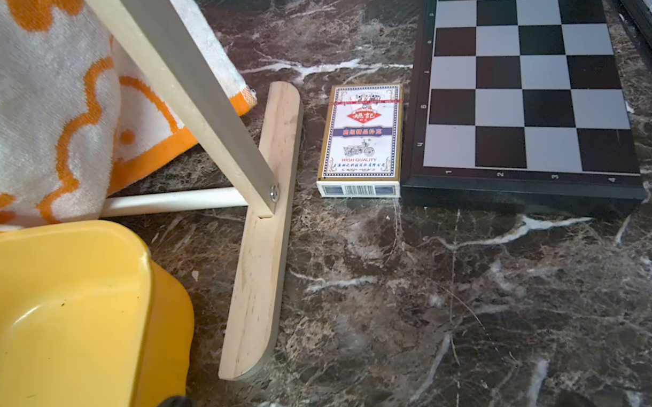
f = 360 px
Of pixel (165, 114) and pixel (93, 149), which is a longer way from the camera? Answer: pixel (165, 114)
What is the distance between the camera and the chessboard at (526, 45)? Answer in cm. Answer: 25.5
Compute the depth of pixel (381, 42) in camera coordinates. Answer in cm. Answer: 33.2
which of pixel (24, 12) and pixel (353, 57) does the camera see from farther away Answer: pixel (353, 57)
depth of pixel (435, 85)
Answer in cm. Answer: 25.7
